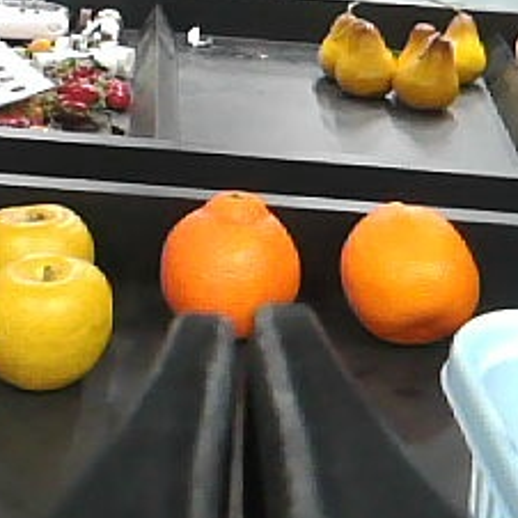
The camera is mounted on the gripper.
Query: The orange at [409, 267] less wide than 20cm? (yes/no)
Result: yes
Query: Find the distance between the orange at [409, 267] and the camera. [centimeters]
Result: Around 73.6cm.
